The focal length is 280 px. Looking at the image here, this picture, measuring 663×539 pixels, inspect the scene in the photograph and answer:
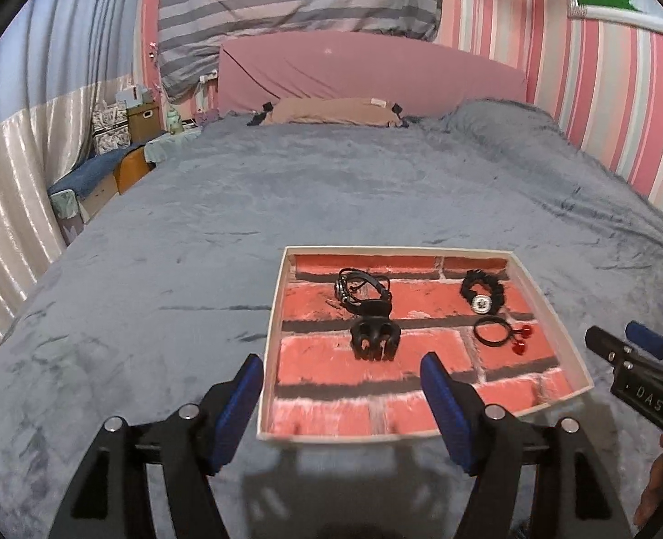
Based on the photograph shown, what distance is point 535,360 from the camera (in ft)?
0.814

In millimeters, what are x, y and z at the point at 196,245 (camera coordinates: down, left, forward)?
(-40, 215, 410)

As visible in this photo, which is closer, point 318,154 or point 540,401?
point 540,401

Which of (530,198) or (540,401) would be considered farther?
(530,198)

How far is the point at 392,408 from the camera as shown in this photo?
0.725ft

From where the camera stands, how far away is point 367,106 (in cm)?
134.5

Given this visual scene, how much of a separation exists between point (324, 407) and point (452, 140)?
1.229m

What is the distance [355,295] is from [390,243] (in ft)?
0.430

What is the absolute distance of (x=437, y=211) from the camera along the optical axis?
0.514 metres

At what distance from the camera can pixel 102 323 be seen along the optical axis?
10.73 inches

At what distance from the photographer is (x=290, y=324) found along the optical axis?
296mm

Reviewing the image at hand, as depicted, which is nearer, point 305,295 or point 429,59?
point 305,295

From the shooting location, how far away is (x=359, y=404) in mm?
225

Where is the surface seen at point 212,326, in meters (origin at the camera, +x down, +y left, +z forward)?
(0.062, 0.132, 0.288)

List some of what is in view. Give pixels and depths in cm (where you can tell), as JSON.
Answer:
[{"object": "shallow white tray", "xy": [269, 342], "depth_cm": 23.9}, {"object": "beige pillow", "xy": [335, 112], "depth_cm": 128.5}, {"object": "silver charm", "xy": [481, 305], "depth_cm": 30.7}, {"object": "black cord necklace", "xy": [362, 285]}, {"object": "bed", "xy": [195, 187], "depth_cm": 59.2}, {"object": "grey plush bedspread", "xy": [294, 201], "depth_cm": 52.8}]

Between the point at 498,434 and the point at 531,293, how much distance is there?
33.6 centimetres

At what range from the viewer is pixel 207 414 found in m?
0.072

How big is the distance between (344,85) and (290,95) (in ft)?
1.040
